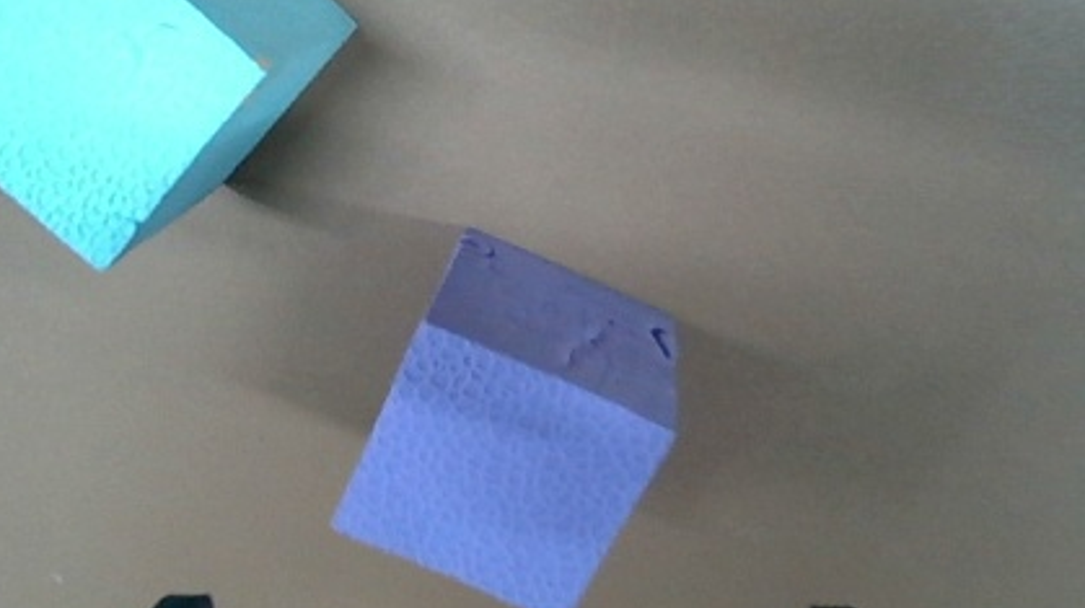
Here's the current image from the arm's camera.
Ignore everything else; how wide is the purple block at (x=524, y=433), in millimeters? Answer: 58 millimeters.
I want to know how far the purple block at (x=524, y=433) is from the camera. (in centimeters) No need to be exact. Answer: 21 centimeters.
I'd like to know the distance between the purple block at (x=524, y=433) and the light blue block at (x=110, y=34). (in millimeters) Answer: 113 millimeters.
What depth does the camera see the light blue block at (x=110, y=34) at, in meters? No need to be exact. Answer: 0.19 meters.
